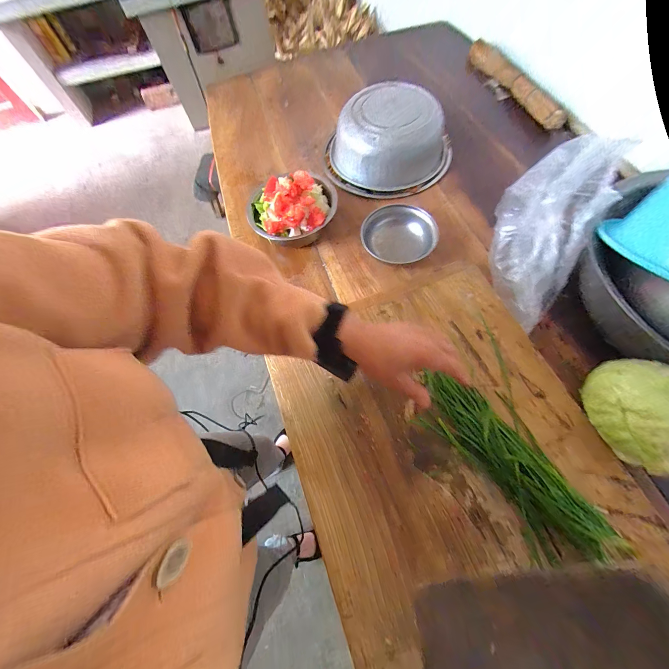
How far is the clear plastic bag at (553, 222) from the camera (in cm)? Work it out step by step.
Endpoints: (635, 141), (519, 324)
Actual size ~ 35.3 cm
Size in pixels = sqrt((635 - 519)**2 + (324 - 141)**2) = 217 px
Focal length ~ 280 px
Distance = focal length * actual size / size in pixels = 280 * 35.3 / 217 = 45.5 cm
